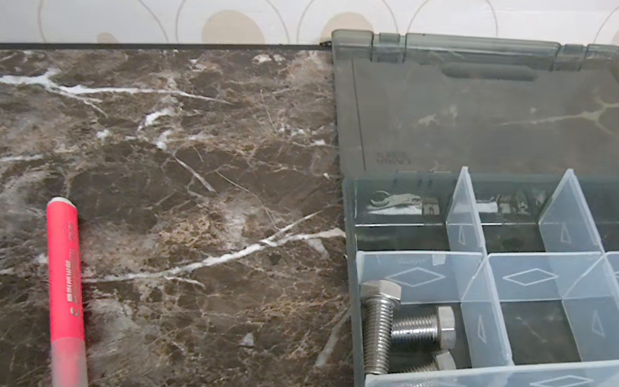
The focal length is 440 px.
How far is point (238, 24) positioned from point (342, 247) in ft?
0.869

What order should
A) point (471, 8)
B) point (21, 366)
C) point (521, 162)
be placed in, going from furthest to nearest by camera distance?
1. point (471, 8)
2. point (521, 162)
3. point (21, 366)

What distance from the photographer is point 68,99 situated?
16.03 inches

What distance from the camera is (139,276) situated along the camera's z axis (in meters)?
0.302

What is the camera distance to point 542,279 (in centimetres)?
24.8

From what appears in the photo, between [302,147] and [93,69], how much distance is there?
0.187 metres

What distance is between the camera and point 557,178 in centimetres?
27.9

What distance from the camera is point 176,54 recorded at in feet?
1.459

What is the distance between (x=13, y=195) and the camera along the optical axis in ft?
1.141

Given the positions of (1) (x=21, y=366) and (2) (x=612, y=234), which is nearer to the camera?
(1) (x=21, y=366)

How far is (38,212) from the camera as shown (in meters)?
0.337

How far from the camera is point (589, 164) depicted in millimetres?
352

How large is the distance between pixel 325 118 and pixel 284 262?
0.138 m

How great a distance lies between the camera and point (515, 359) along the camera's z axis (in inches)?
9.79

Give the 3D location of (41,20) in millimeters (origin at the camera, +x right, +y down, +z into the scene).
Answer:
(-226, -135, 476)

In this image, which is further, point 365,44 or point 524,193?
point 365,44

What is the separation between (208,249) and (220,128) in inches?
4.26

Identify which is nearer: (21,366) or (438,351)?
(438,351)

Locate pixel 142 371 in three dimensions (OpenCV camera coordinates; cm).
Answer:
(-9.2, 9.5, 26.3)

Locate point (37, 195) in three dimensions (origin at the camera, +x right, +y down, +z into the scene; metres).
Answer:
(-0.177, 0.006, 0.346)

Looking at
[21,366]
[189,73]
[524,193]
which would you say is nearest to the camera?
[21,366]

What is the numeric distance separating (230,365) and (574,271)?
0.695ft

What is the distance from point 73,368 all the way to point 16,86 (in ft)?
0.818
